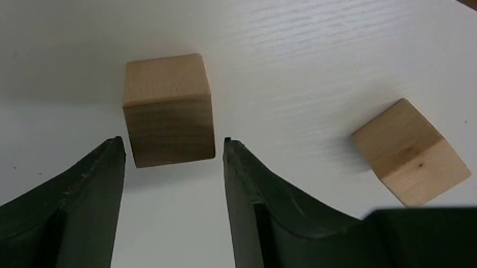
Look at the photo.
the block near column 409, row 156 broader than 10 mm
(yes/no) Yes.
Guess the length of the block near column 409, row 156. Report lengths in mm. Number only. 40
